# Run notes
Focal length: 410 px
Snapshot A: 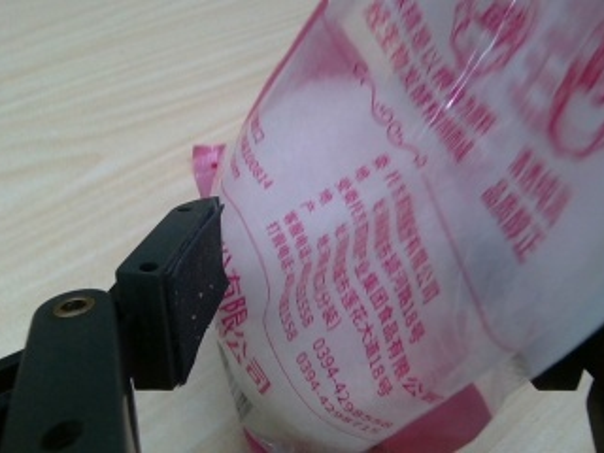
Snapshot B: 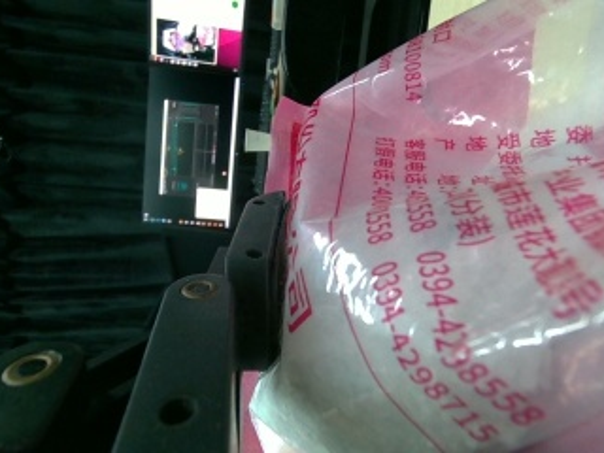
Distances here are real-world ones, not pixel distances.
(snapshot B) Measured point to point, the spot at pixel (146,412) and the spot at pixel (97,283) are 91.7 in apart.
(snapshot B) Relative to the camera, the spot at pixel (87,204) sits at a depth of 81.1 in.
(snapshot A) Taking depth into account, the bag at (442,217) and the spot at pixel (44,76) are 9.2 in apart.
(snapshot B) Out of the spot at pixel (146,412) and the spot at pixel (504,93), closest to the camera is the spot at pixel (146,412).
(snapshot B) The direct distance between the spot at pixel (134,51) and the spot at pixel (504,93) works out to 86.1 in.
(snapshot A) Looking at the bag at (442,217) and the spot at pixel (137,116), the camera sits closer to the bag at (442,217).
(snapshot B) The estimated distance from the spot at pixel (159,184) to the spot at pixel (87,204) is 20.0 in.
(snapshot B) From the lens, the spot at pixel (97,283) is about 83.5 in away.
